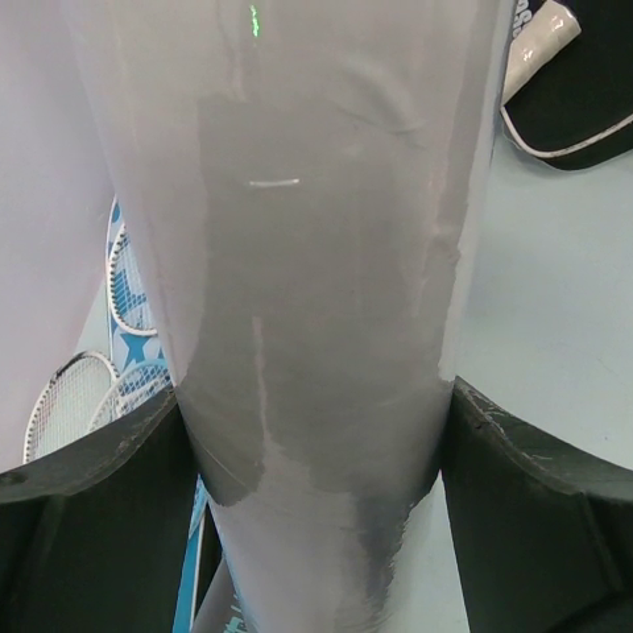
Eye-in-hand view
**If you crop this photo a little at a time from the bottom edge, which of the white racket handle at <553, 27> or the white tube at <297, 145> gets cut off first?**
the white tube

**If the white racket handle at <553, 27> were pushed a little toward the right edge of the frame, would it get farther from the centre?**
yes

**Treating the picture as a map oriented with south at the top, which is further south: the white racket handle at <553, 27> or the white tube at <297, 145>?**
the white racket handle

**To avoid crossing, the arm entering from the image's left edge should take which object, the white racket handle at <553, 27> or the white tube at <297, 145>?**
the white tube

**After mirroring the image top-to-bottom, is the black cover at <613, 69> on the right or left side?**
right

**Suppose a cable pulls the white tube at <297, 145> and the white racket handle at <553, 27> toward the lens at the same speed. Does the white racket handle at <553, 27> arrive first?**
no

